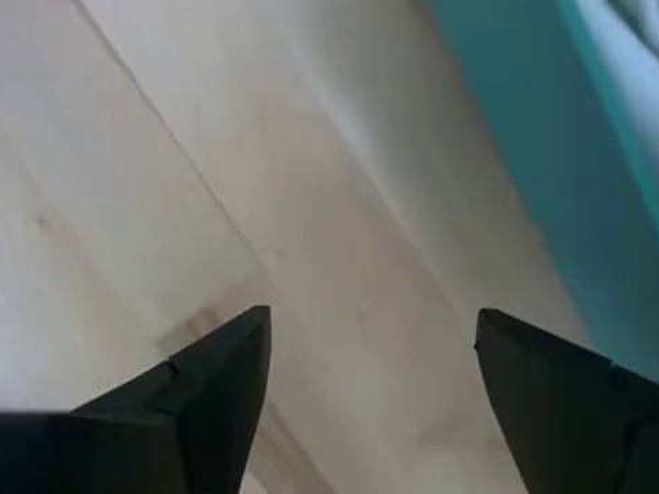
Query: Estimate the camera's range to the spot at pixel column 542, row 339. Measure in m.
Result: 0.086 m
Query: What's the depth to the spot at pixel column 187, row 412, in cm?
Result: 6.1 cm
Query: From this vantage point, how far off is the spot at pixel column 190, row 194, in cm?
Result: 14.0 cm
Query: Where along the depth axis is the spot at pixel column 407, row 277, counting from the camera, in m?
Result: 0.145 m
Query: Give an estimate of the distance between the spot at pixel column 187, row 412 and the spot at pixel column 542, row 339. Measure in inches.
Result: 2.6 in
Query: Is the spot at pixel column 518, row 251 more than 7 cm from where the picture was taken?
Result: Yes
